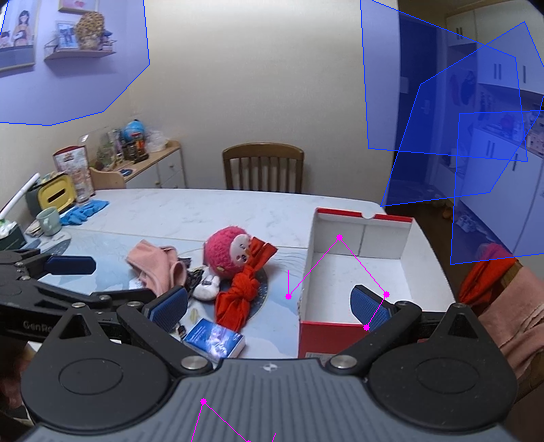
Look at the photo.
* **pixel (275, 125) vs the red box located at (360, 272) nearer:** The red box located at (360, 272)
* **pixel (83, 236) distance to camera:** 53cm
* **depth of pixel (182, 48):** 107cm
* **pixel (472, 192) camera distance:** 168cm
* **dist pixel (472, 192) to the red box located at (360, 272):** 209cm
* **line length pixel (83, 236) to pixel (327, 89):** 127cm
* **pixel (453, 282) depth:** 129cm
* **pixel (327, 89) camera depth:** 117cm
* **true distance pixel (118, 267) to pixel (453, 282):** 175cm
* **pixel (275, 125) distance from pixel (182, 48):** 71cm
